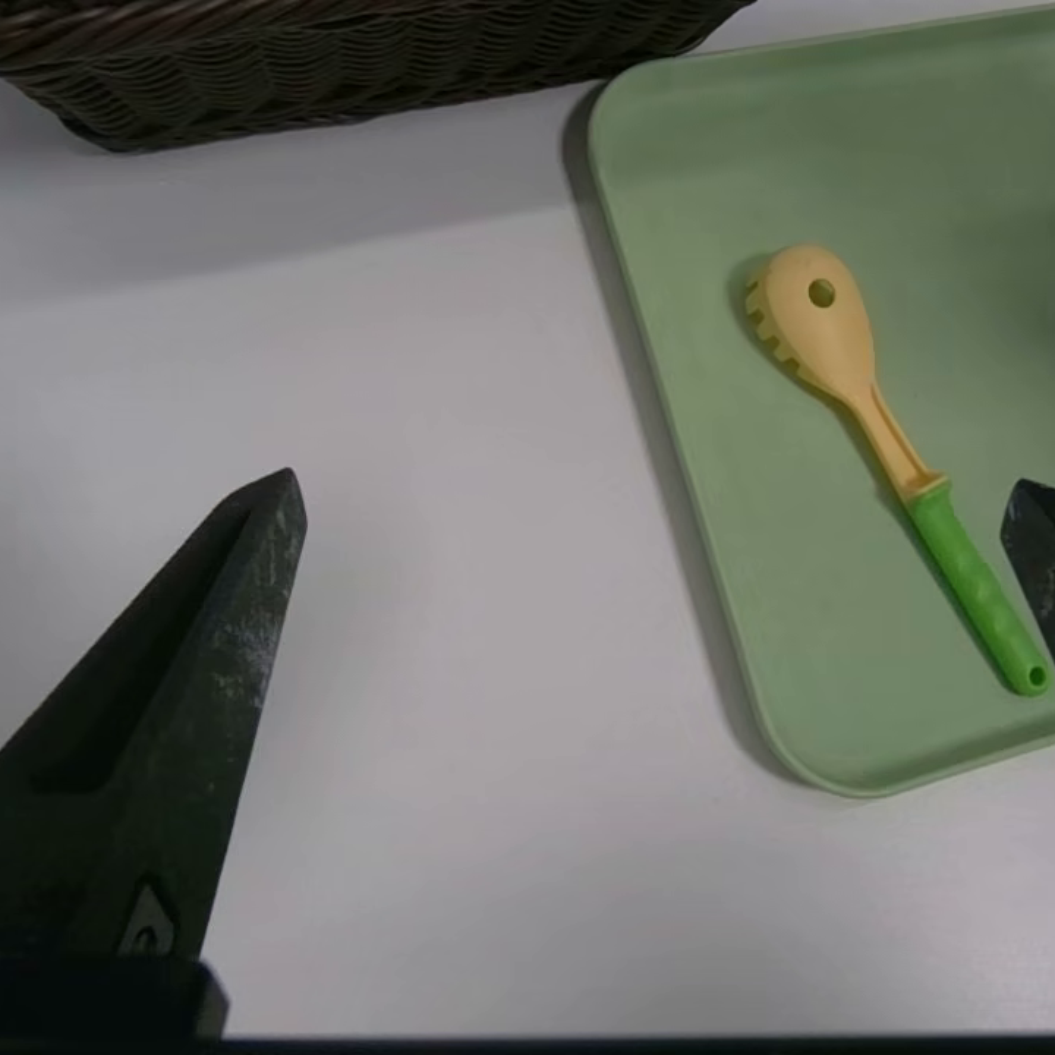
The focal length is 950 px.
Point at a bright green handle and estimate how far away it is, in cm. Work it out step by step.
Position in the image: (1005, 635)
Endpoints: (924, 492), (1035, 695)
Size in the image = sqrt((1035 - 924)^2 + (695 - 492)^2) = 231 px
Real size: about 7.6 cm
Depth = focal length * real size / size in the image = 950 * 7.6 / 231 = 31.3 cm
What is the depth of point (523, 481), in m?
0.315
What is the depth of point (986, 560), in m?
0.325
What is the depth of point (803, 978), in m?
0.287
